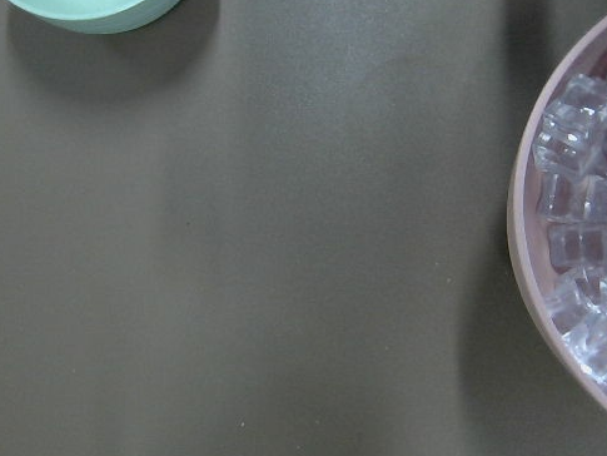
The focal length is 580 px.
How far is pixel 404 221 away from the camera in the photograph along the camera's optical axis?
0.320 metres

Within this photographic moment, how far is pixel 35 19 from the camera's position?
1.160ft

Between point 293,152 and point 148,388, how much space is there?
15.5 cm

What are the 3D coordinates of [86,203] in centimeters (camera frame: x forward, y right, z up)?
(33.4, -12.8, 1.4)

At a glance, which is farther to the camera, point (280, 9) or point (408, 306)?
point (280, 9)

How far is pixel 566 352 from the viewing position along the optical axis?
0.700 feet

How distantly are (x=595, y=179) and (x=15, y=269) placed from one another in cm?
30.9

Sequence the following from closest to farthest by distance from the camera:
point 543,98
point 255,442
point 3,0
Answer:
point 543,98
point 255,442
point 3,0

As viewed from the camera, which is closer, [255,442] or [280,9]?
[255,442]

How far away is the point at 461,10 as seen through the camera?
0.336 m

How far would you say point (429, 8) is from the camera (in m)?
0.337

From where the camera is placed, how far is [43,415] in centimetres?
31.7

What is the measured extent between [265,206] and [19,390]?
0.175 meters

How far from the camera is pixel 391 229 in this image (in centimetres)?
32.0

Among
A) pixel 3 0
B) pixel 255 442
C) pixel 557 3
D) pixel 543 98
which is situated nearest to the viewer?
pixel 543 98

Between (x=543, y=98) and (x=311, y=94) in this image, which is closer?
(x=543, y=98)

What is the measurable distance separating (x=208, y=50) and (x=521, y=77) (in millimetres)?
179

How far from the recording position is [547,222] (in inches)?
11.59

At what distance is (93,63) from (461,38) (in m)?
0.218

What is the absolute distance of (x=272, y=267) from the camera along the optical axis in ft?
1.055

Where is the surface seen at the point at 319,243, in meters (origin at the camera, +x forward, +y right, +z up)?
(0.322, 0.009, -0.009)

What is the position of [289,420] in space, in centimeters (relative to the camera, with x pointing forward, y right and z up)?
(30.9, -0.7, -10.2)

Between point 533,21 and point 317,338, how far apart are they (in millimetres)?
214
